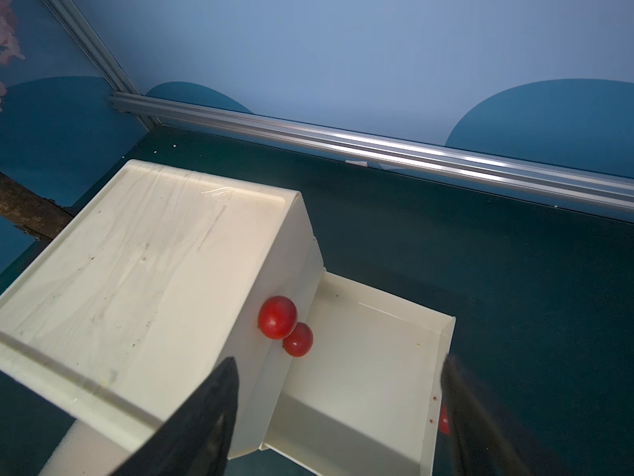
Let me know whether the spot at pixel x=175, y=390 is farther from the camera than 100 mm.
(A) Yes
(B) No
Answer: (A) Yes
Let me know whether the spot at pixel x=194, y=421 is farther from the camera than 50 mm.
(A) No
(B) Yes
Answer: (B) Yes
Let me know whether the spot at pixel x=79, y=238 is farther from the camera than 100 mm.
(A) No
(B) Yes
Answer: (B) Yes
